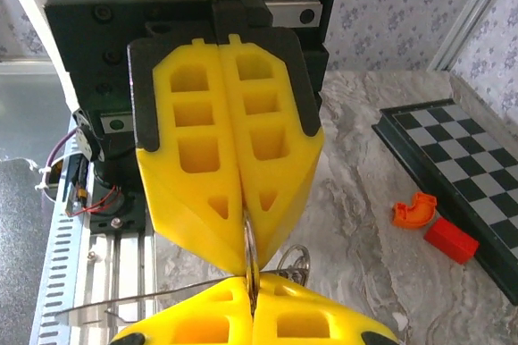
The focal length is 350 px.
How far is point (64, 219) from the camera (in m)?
0.461
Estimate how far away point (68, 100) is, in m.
0.408
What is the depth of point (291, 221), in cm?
9.9
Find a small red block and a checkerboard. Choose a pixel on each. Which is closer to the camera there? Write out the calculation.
Small red block: pixel (455, 242), depth ~ 47.7 cm
Checkerboard: pixel (482, 188), depth ~ 54.0 cm
Compare the depths: 47.7 < 54.0
Closer to the camera: small red block
